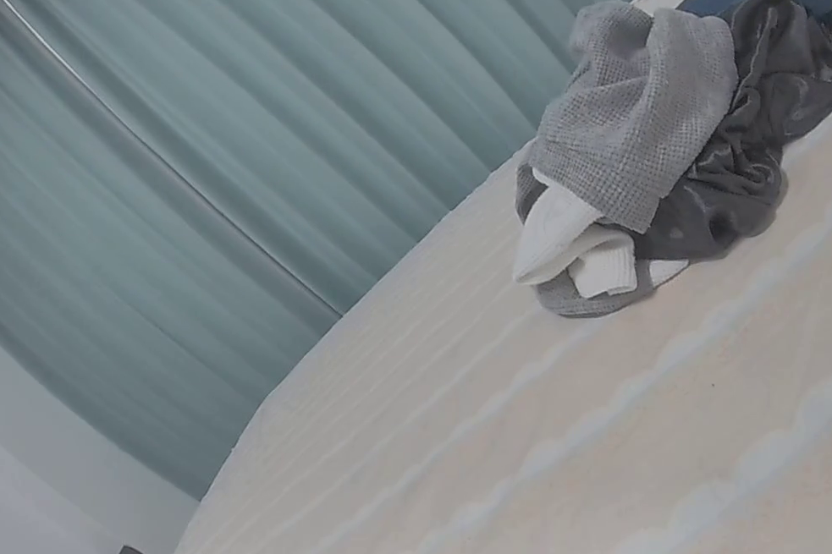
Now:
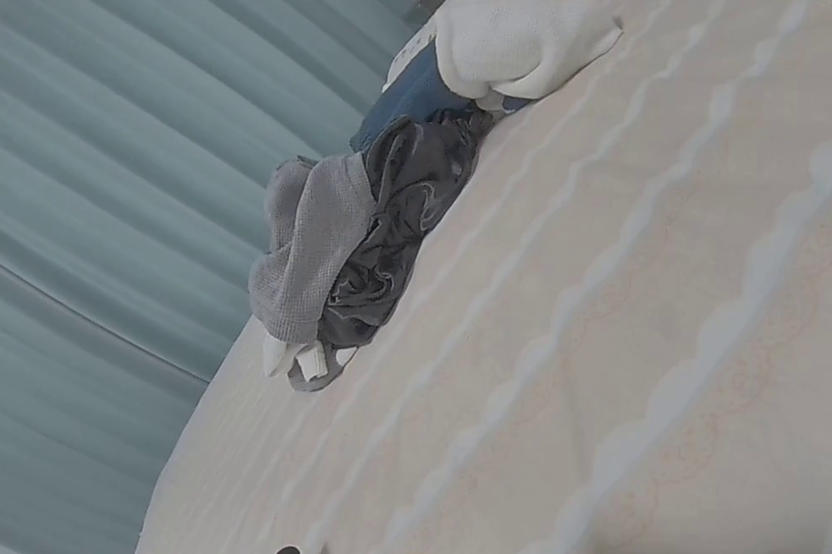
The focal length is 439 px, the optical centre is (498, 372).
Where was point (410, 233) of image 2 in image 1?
[771, 134]
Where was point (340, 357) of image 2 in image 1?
[656, 271]
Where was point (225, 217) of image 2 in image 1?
[400, 150]
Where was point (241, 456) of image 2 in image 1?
[410, 393]
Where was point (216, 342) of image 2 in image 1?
[360, 277]
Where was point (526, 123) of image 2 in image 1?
out of view
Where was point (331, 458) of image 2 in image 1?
[675, 422]
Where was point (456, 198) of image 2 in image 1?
out of view
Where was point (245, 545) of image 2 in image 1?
[421, 524]
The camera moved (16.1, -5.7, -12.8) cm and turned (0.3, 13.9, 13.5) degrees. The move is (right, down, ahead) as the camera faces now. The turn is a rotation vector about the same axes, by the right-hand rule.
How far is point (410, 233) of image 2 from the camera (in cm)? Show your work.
Same point in image 1: (771, 134)
Lens distortion: too large to triangulate
Depth by eye ≈ 40.5 cm
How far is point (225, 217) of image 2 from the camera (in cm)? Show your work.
Same point in image 1: (400, 150)
Lens distortion: too large to triangulate
Depth by eye ≈ 134.5 cm
